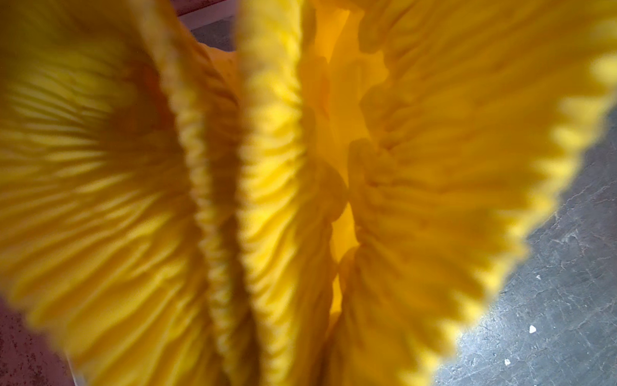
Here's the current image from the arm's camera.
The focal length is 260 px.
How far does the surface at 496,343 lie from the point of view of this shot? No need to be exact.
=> Around 13 in.
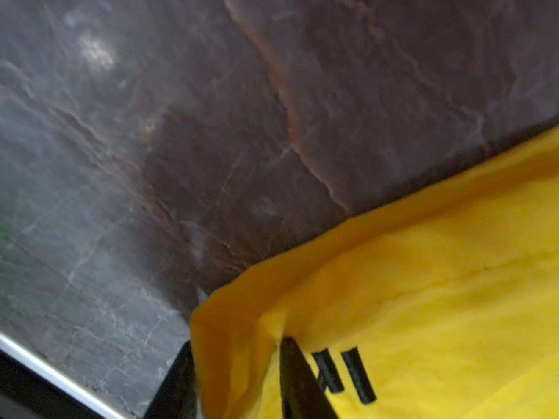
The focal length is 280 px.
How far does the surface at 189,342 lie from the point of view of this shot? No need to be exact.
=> Around 4 in.
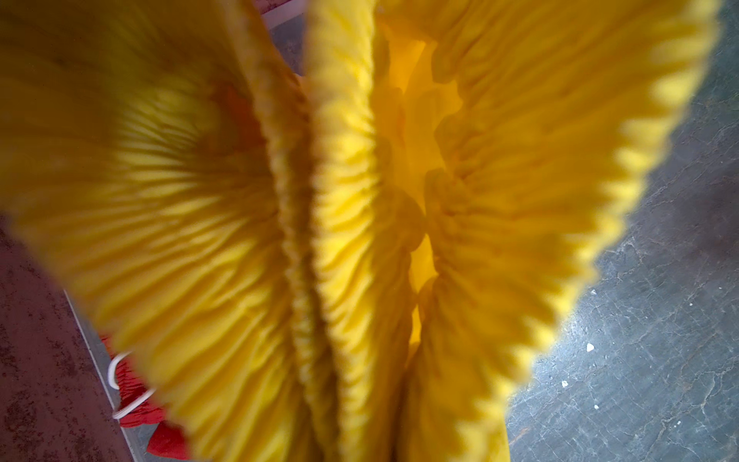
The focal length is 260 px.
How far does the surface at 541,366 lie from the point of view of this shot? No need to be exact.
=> Around 12 in.
